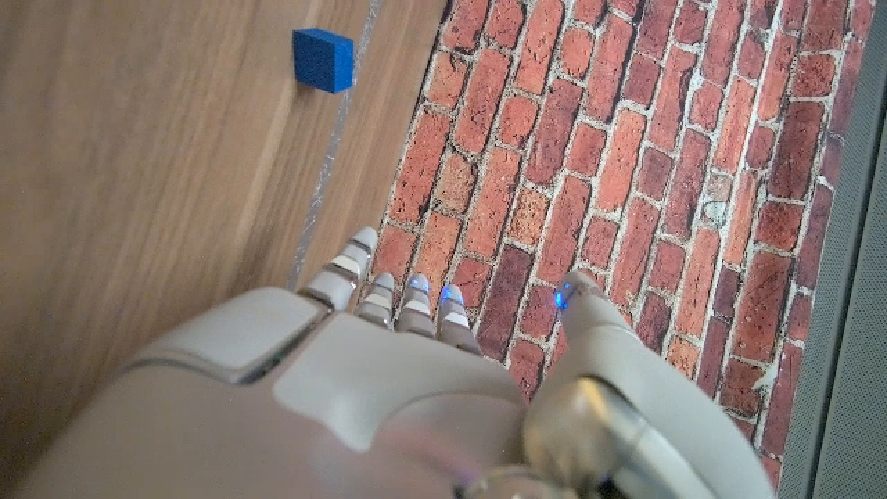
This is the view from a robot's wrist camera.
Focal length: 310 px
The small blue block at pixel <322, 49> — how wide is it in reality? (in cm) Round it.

about 3 cm

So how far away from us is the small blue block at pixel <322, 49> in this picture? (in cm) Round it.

about 18 cm

